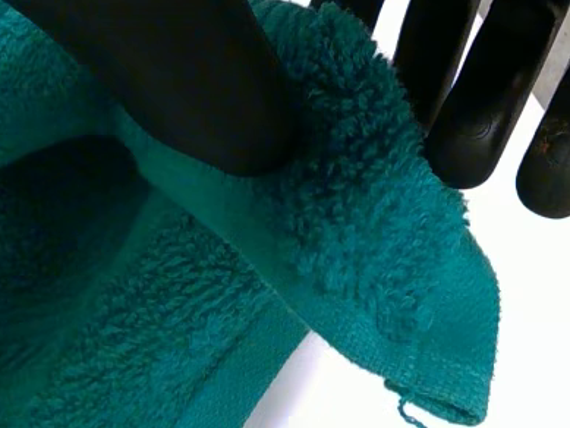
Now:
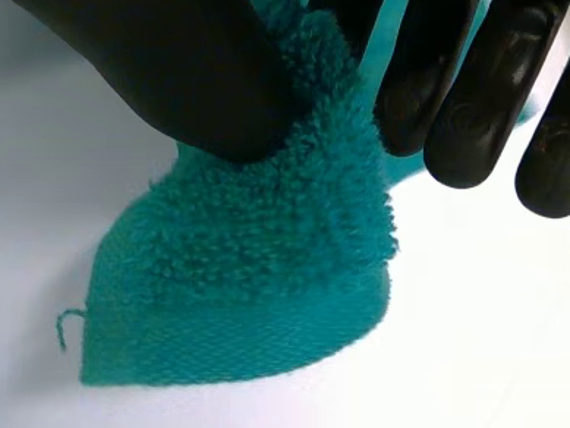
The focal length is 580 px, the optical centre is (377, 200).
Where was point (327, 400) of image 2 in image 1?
out of view
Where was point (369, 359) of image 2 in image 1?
[369, 411]
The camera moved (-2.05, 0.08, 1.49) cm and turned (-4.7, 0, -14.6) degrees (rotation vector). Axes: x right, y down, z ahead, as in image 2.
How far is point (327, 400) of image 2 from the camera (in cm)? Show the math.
Match in image 1: out of view, so can't triangulate
Estimated depth ≈ 21.4 cm
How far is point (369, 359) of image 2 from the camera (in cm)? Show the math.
Match in image 1: (369, 411)
Lens distortion: small
With the camera's turn undone = (369, 411) rotated by (4.7, 0, 14.6) degrees = (324, 351)
Shift in x = 324 − 369 = -45 px
Pixels from centre = 324 − 377 = -53 px
Depth = (focal length × move right − pixels from centre × move ahead) ÷ shift = (580 × (-2.05) − (-53) × 1.49) ÷ (-45) = (-1189 − (-78.97)) ÷ (-45) = -1110.03 ÷ (-45) = 24.7 cm
